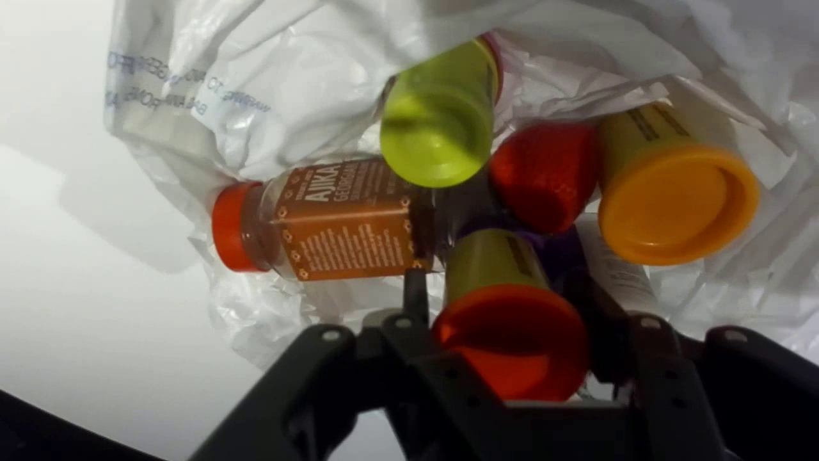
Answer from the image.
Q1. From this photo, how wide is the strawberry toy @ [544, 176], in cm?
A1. 4.1 cm.

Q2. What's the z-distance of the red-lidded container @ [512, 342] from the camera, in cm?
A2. 14.4 cm.

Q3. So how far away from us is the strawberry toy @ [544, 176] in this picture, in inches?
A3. 7.0 in.

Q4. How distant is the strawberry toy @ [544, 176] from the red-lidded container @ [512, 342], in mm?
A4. 68 mm.

